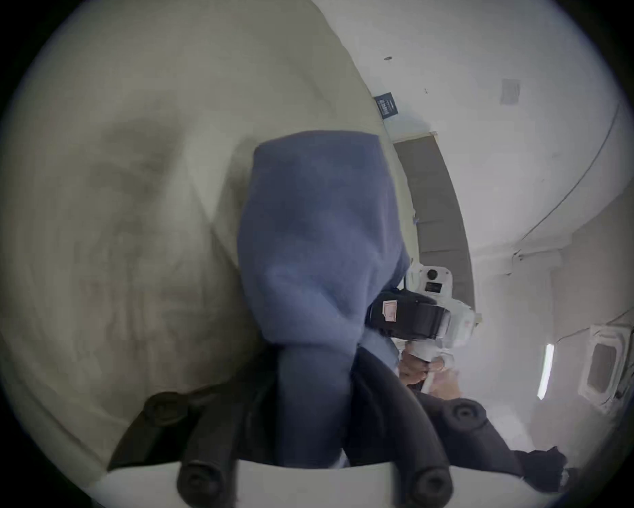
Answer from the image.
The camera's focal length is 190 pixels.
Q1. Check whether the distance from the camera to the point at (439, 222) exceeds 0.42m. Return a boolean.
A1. true

